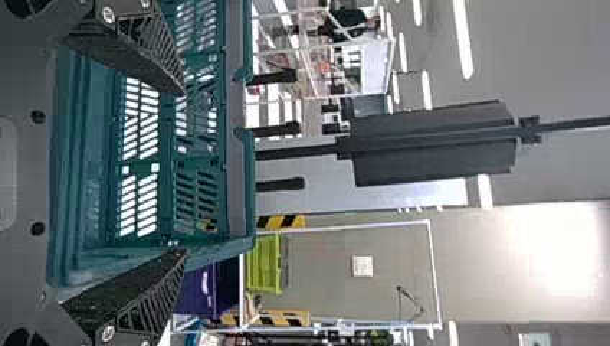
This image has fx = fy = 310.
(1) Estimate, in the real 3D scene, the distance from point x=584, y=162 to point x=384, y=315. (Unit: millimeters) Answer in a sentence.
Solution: The actual distance between point x=584, y=162 and point x=384, y=315 is close to 1714mm.
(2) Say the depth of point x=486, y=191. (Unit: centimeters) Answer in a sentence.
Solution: The distance between the lens and point x=486, y=191 is 324.4cm.
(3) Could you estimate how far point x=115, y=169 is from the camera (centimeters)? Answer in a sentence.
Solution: Point x=115, y=169 sits 50.0cm from the camera.
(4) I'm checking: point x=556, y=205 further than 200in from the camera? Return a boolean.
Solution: False
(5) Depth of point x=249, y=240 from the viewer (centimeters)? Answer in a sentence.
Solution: The distance from the camera to point x=249, y=240 is 43.8cm.
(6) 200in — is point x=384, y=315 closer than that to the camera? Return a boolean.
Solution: True
